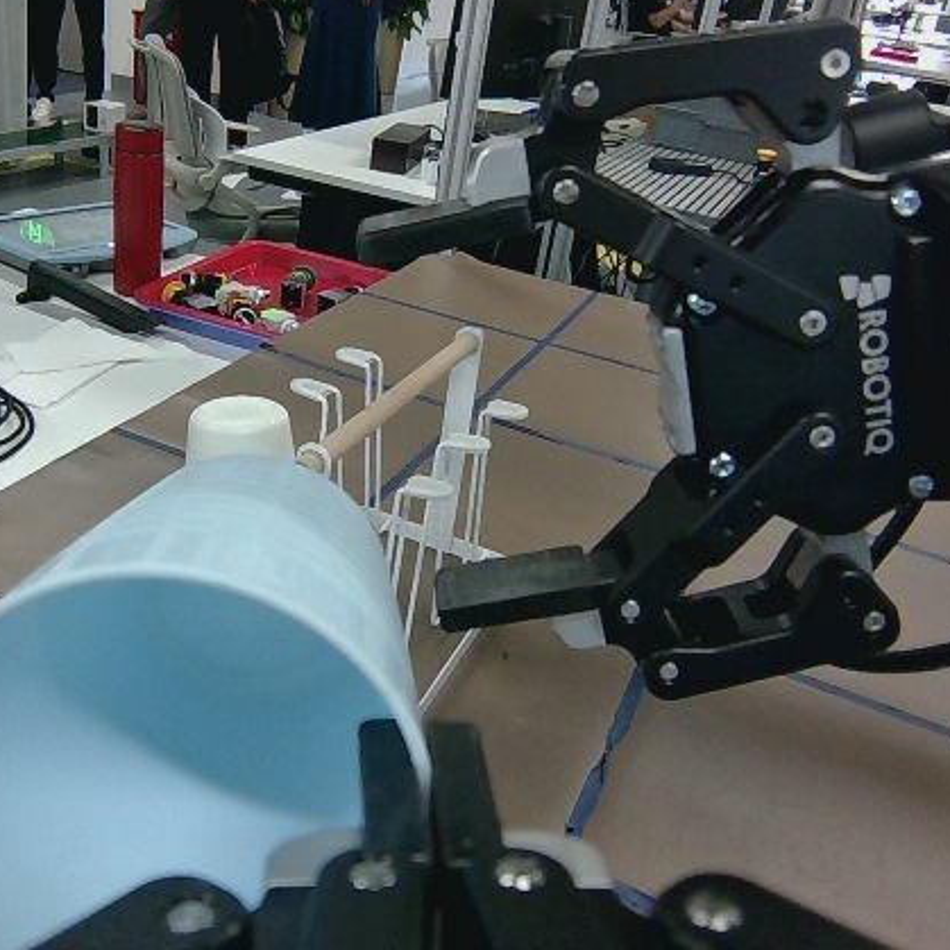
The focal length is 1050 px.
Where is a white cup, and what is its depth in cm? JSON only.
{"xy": [239, 422], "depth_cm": 59.5}
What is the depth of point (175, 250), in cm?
149.7
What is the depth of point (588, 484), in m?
0.918
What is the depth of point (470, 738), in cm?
15.2
